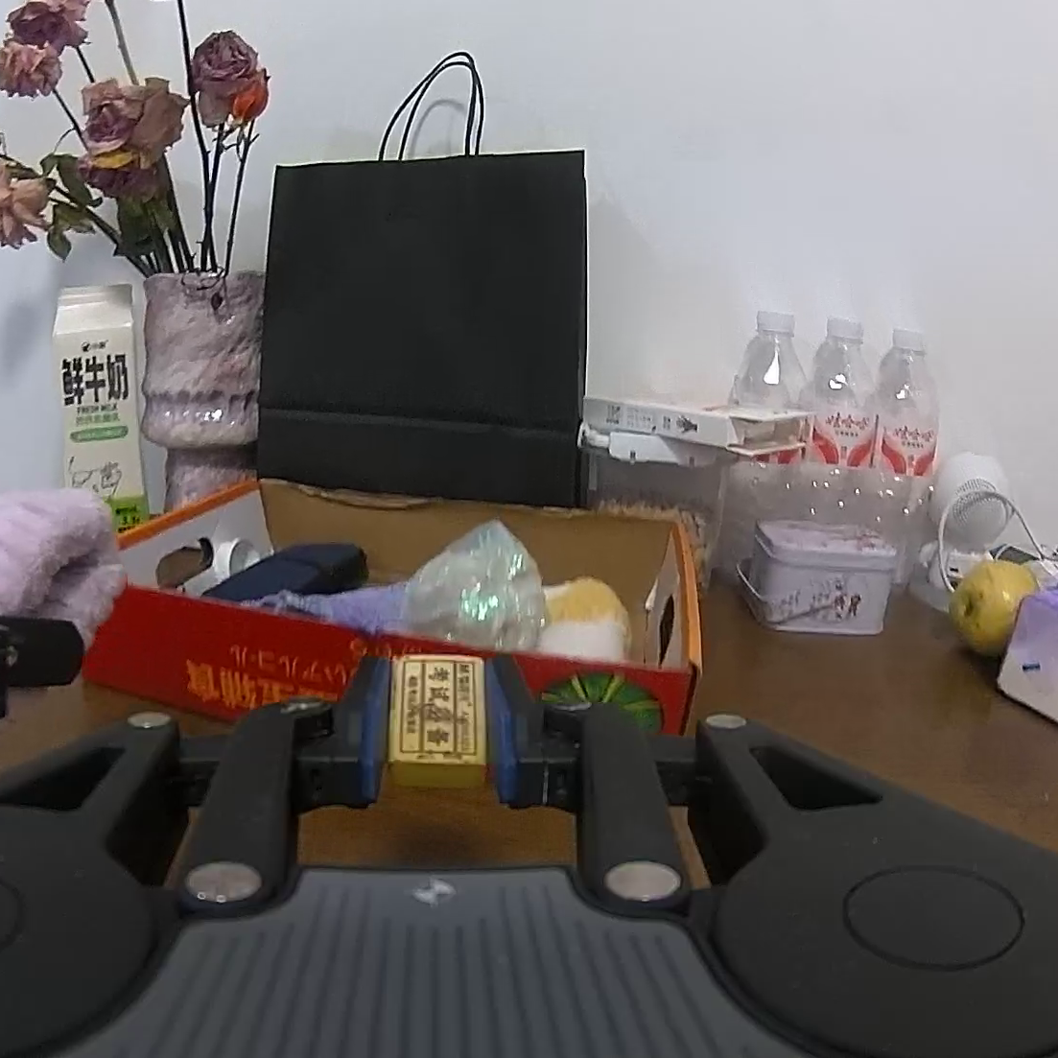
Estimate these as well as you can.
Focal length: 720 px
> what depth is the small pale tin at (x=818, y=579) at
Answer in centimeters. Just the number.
44.1
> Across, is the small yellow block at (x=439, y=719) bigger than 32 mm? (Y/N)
N
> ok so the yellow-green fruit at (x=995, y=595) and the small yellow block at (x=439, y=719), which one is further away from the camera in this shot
yellow-green fruit
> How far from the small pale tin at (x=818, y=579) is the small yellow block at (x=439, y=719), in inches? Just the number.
16.7
